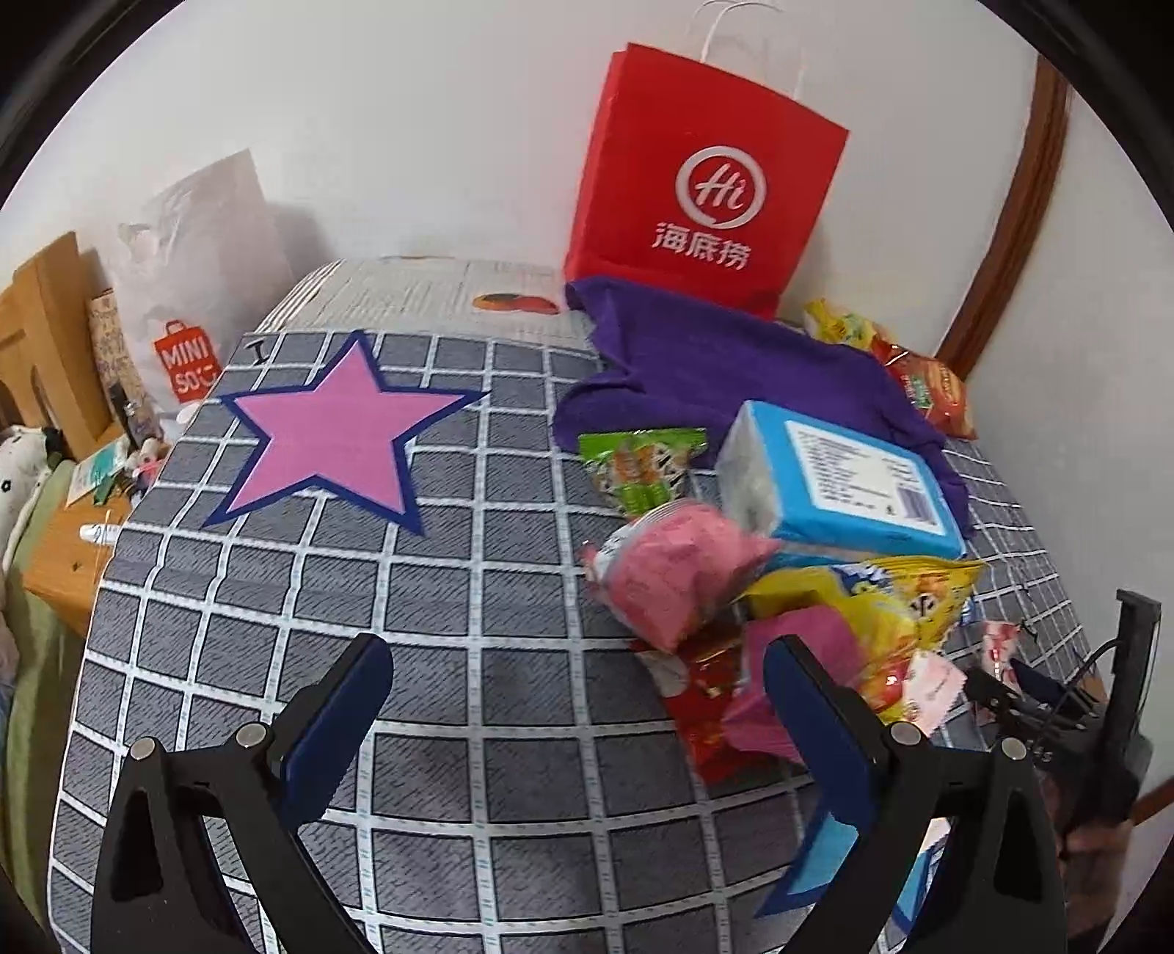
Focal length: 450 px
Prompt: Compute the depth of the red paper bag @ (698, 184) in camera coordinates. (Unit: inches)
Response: 12.3 in.

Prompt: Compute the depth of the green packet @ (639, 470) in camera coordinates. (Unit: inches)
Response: 7.9 in.

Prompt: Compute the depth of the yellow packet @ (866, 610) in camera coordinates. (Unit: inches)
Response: 5.1 in.

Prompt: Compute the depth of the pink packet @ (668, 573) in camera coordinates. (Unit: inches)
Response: 6.5 in.

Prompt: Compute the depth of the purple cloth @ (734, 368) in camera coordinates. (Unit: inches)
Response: 14.8 in.

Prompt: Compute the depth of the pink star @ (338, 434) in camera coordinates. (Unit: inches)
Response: 9.4 in.

